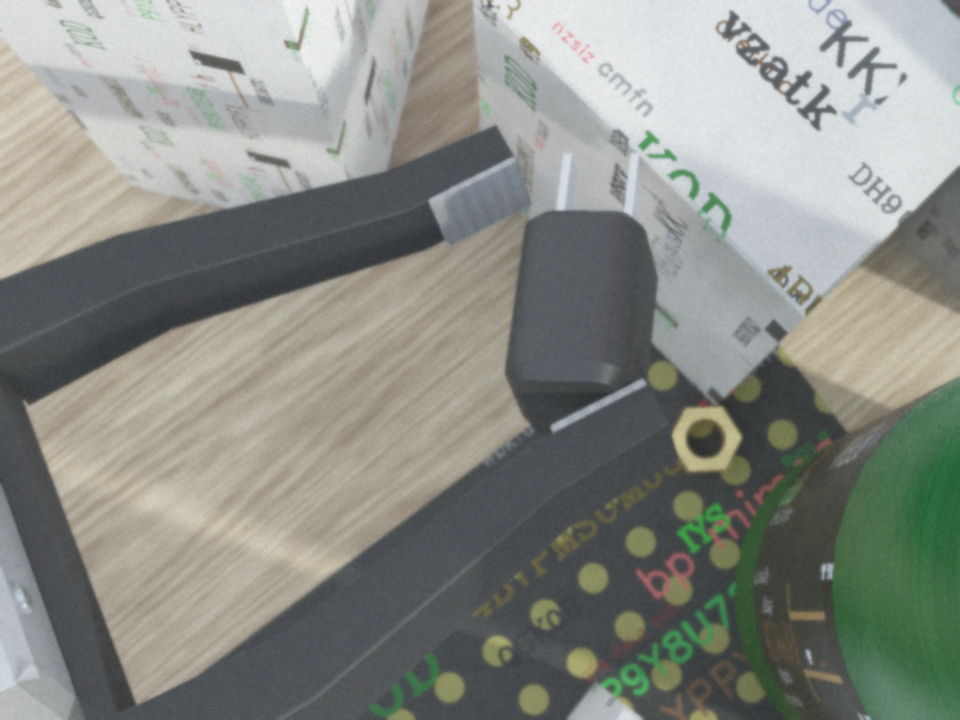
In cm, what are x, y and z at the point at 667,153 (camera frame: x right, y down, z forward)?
(3.5, -3.8, 36.5)

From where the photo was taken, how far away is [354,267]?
1.237ft

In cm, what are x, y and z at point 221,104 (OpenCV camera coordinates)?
(-5.3, -5.2, 40.3)

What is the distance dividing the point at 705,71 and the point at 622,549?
179mm

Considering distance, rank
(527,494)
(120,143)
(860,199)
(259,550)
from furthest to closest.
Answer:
1. (259,550)
2. (120,143)
3. (860,199)
4. (527,494)

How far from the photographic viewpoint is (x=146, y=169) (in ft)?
1.628

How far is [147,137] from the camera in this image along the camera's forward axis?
1.493 feet

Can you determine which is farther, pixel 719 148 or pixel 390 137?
pixel 390 137

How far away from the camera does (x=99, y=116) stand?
1.457ft

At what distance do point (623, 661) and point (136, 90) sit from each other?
199 mm

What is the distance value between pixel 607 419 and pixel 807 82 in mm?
79

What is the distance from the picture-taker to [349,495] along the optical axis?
51.6 centimetres

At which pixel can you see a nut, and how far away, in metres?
(725, 431), 0.508 metres

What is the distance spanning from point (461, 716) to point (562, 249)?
7.77 inches

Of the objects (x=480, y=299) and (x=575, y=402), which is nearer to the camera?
(x=575, y=402)

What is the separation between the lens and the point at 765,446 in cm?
51.6

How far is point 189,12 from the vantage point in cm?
33.8

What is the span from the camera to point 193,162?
47.2 centimetres
